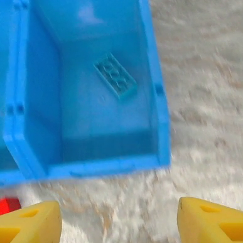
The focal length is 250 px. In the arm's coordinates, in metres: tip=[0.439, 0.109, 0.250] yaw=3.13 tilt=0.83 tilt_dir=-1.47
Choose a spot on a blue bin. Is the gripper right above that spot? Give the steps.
Blue bin: at (15, 123)
Where the gripper would land: (141, 213)
Gap right in the picture ≈ -0.116 m
Gap up in the picture ≈ 0.085 m
Picture right, in the arm's axes = (cos(yaw), sin(yaw)) = (cos(3.13), sin(3.13)) = (-1.000, 0.012)
Picture up, in the arm's axes = (-sin(yaw), cos(yaw)) = (-0.012, -1.000)
Move = gap right × picture right + gap up × picture up = -0.116 × (-1.000, 0.012) + 0.085 × (-0.012, -1.000) = (0.115, -0.086) m
New position = tip + move = (0.439, 0.109) + (0.115, -0.086) = (0.554, 0.023) m
Distance to move = √(0.115² + (-0.086)²) = 0.144 m
Lined up (within 0.02 m)? 0.144 ≥ 0.02, so no
